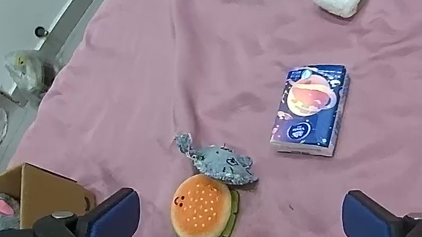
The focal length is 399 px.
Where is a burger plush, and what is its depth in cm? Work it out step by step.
Pixel: (203, 210)
Endpoints: (171, 201), (227, 225)
Apparent span = √((227 − 171)² + (225 − 201)²) = 61 px
True span ≈ 4.8 cm
Distance = focal length × true span ÷ apparent span = 399 × 4.8 ÷ 61 = 31.4 cm
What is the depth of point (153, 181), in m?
0.359
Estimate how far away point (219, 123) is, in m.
0.357
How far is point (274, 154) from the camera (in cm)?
32.0
